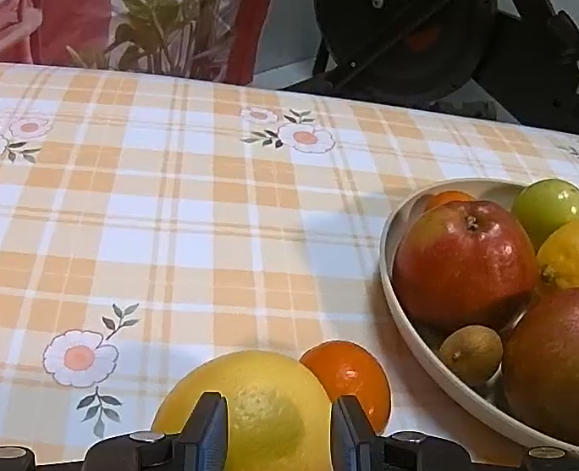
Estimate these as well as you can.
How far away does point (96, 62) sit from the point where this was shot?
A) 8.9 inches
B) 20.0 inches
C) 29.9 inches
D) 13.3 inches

C) 29.9 inches

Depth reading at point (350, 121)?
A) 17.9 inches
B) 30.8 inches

A) 17.9 inches

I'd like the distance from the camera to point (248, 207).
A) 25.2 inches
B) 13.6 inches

B) 13.6 inches

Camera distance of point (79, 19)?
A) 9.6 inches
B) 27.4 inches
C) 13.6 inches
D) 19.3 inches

B) 27.4 inches

